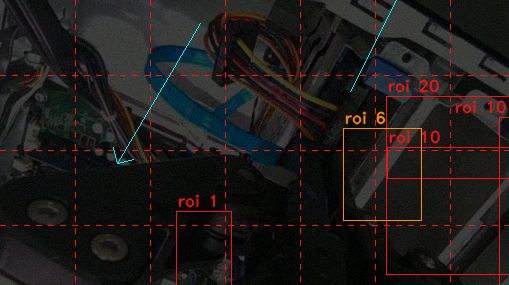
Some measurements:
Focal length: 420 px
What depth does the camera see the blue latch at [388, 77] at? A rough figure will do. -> ~14 cm
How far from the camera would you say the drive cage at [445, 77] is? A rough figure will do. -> ~15 cm
